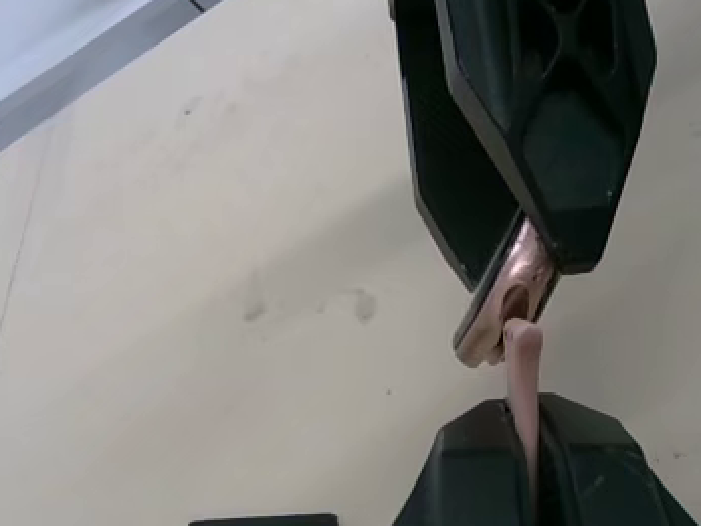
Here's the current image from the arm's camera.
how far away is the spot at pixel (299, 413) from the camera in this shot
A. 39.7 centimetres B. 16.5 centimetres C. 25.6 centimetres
C

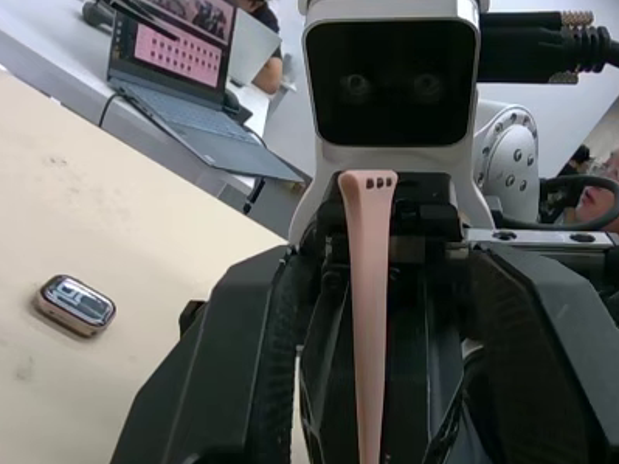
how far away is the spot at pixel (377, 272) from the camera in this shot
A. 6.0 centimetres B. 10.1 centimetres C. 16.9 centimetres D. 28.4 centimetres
B

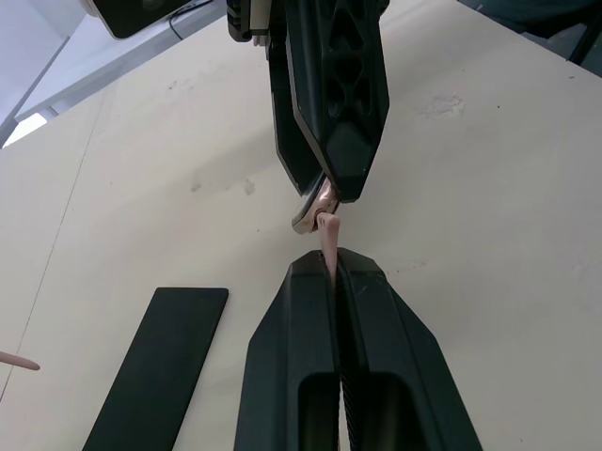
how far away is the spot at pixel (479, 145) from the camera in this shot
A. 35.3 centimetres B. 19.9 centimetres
B

